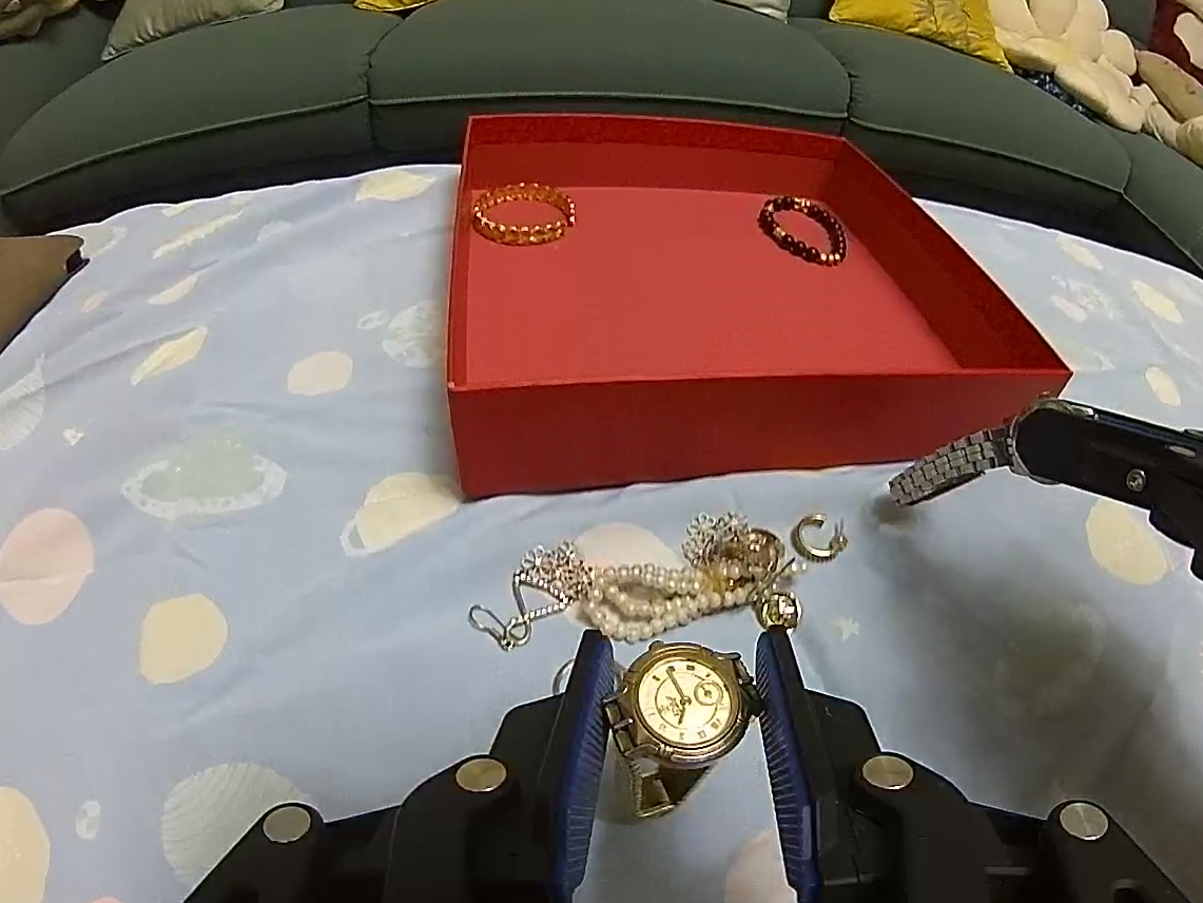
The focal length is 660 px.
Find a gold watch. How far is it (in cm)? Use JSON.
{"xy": [683, 706], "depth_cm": 10.7}
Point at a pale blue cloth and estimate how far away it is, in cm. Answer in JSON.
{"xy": [1023, 639], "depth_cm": 20.8}
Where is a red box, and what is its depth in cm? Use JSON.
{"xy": [654, 344], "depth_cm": 27.6}
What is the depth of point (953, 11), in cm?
102.3
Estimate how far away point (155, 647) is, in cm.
14.8
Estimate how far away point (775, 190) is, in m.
0.39
